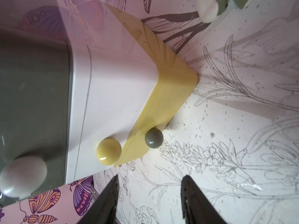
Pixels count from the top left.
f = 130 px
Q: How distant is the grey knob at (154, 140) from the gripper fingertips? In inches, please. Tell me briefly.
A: The distance separating the grey knob at (154, 140) from the fingertips is 3.5 inches.
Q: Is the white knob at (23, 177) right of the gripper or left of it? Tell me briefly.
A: From the hand's current position, the white knob at (23, 177) is to the left.
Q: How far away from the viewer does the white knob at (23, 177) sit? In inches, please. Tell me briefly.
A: The estimated depth of the white knob at (23, 177) from the camera is 3.8 inches.
